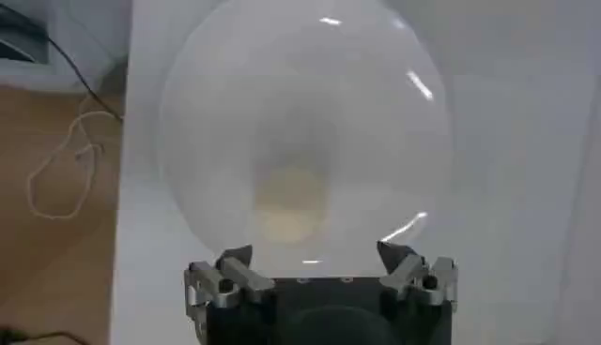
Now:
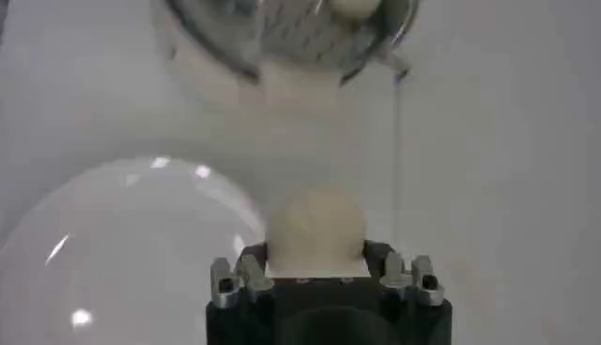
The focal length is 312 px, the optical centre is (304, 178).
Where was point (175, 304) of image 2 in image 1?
[352, 158]
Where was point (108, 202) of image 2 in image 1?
[285, 22]
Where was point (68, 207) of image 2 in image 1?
[243, 23]
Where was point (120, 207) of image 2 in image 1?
[297, 31]
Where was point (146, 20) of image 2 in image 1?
out of view
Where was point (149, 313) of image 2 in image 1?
[325, 164]
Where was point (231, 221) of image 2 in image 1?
[421, 63]
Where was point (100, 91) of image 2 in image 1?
out of view
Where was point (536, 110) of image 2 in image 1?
out of view
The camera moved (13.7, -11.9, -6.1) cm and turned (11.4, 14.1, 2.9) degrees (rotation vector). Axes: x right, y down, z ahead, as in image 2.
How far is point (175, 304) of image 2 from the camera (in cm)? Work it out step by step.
Match in image 1: (352, 158)
Lens distortion: small
With the camera's turn undone = (352, 158) rotated by (-11.4, -14.1, -2.9) degrees = (275, 220)
Parallax in x = 275 − 175 = 100 px
Pixels from centre = 275 − 304 = -29 px
Depth = (focal length × move right − pixels from centre × move ahead) ÷ parallax = (312 × 13.7 − (-29) × (-6.1)) ÷ 100 = (4274.4 − 176.9) ÷ 100 = 4097.5 ÷ 100 = 41.0 cm
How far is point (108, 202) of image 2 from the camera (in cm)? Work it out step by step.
Match in image 1: (285, 22)
Lens distortion: small
With the camera's turn undone = (285, 22) rotated by (-11.4, -14.1, -2.9) degrees = (203, 91)
Parallax in y = 91 − 202 = -111 px
Pixels from centre = 91 − 178 = -87 px
Depth = (focal length × move down − pixels from centre × move ahead) ÷ parallax = (312 × (-11.9) − (-87) × (-6.1)) ÷ (-111) = (-3712.8 − 530.7) ÷ (-111) = -4243.5 ÷ (-111) = 38.2 cm
